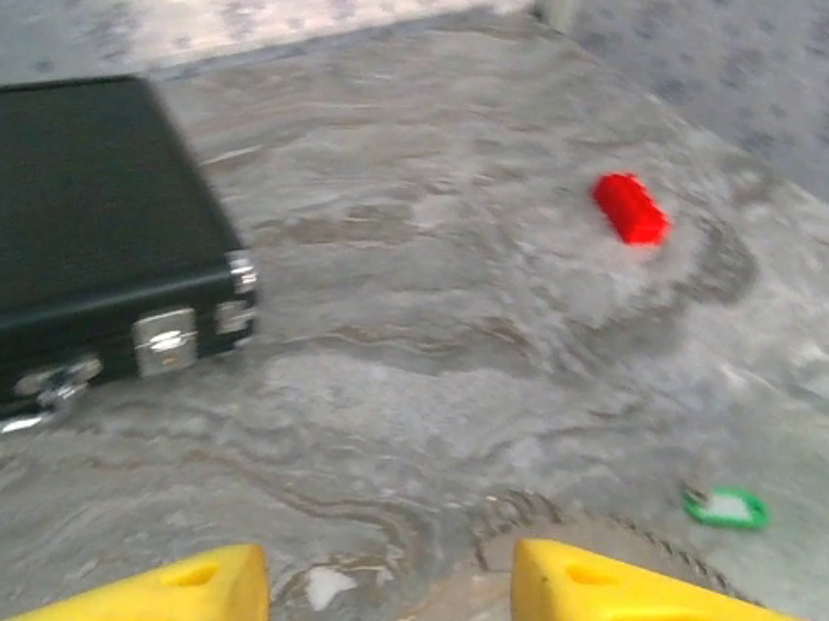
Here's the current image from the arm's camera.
Sorting the image centre and the green-tagged key seen at (723, 506) by x ascending, which comes first, the object or the centre?
Answer:
the centre
Which way should the green-tagged key seen at (723, 506) slide to reach the farther side edge of the photo, left or right?
Answer:
left
